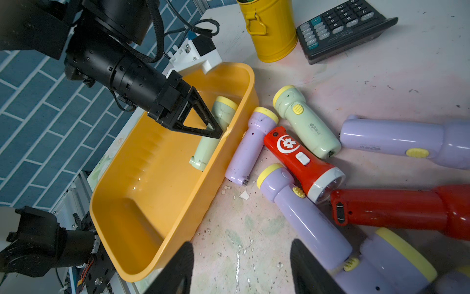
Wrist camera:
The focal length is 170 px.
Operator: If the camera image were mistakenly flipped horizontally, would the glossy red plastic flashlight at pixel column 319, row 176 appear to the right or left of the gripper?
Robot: left
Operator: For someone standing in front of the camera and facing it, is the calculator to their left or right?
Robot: left
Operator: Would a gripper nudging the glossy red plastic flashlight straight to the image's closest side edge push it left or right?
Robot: right
